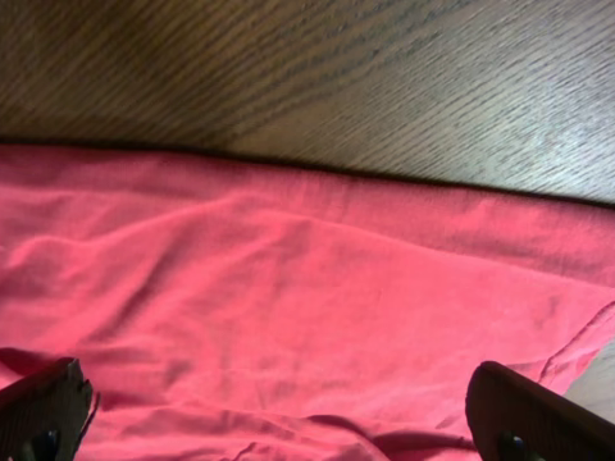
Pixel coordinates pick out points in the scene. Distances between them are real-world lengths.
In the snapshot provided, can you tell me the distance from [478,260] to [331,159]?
0.082 meters

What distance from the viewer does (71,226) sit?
0.533 ft

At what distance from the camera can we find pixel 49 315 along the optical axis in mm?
186

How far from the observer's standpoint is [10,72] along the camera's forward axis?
133 mm

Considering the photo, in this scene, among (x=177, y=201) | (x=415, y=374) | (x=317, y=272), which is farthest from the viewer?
(x=415, y=374)

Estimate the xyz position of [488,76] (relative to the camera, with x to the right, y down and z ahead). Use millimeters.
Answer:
(61, -53, 145)

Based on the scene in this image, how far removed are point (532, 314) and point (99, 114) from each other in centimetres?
20.7

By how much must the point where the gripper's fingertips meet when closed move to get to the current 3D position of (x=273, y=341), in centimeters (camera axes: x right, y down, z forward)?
(-1.0, 2.1, 11.4)

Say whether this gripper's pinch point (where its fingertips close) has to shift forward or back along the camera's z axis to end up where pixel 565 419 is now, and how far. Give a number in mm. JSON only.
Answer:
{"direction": "back", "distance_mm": 25}

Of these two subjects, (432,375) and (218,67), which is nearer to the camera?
(218,67)

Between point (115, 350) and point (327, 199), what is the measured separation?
13.3 cm

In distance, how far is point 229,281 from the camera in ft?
0.608

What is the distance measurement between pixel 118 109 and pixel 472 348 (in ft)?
0.651

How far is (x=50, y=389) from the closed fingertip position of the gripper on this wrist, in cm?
4.6

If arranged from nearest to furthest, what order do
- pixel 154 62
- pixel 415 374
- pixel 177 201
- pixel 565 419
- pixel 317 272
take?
pixel 565 419
pixel 154 62
pixel 177 201
pixel 317 272
pixel 415 374

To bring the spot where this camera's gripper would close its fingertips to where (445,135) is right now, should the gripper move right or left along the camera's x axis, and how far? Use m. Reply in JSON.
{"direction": "right", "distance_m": 0.057}

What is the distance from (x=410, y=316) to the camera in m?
0.204

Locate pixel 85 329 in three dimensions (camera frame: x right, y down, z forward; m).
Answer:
(-0.108, 0.048, 0.194)

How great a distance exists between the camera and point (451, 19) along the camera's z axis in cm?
13.5

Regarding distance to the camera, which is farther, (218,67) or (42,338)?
(42,338)

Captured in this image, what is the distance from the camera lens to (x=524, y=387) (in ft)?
0.264

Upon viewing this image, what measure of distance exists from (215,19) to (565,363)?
0.233 meters

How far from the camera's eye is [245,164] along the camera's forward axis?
0.157 meters

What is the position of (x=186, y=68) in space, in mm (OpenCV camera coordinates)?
(-41, -55, 137)

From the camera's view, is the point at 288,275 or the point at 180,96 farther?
the point at 288,275

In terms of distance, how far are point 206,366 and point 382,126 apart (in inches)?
5.88

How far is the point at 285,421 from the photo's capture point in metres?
0.244
